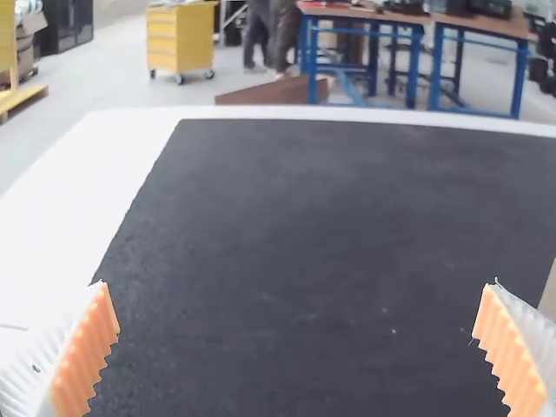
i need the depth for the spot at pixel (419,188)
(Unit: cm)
68.8 cm or so.
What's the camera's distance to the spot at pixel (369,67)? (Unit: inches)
Looks like 173.5 in.
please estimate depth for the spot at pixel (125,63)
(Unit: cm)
593.4 cm from the camera.
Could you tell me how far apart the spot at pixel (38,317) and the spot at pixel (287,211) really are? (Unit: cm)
My estimate is 33.6 cm.
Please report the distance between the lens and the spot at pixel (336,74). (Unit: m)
The camera is 4.301 m from the spot at pixel (336,74).
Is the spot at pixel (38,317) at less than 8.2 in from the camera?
Nope.
